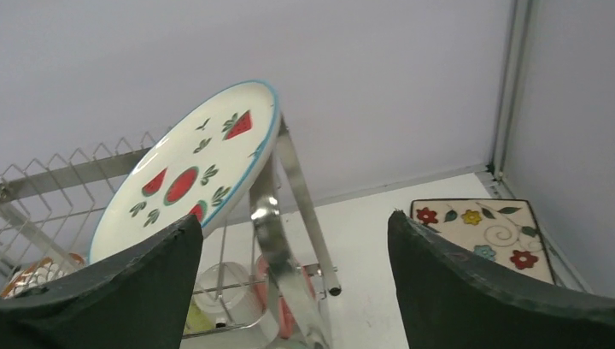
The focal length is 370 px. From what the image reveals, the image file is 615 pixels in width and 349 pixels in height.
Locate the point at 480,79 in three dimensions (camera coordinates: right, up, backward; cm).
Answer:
(32.5, 17.7, -70.0)

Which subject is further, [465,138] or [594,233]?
[465,138]

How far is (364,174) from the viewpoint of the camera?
2.680 ft

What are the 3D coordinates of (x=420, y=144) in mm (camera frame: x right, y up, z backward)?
(236, 63, -779)

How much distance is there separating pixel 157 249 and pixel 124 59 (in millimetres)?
615

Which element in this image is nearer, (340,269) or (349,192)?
(340,269)

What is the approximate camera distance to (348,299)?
24.99 inches

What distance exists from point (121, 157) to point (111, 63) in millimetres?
267

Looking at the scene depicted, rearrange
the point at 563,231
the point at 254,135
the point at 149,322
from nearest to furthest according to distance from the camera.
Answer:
the point at 149,322 → the point at 254,135 → the point at 563,231

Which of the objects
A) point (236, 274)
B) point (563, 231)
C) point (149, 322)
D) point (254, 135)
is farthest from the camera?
point (563, 231)

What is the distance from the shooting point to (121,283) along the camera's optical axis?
8.1 cm

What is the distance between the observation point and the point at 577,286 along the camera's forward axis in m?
0.606

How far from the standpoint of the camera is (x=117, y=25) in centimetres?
57.7

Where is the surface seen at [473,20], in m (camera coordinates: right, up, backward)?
(0.280, 0.260, -0.628)

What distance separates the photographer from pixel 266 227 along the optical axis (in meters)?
0.240

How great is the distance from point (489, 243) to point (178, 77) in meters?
0.616

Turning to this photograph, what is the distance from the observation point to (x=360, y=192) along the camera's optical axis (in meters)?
0.829

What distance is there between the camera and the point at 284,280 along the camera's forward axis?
0.258 metres

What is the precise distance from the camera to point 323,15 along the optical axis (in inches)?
23.69

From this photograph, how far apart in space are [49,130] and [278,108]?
2.051 ft

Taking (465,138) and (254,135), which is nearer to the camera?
(254,135)

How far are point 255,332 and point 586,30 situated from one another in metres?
0.567

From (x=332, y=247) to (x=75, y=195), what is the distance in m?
0.568
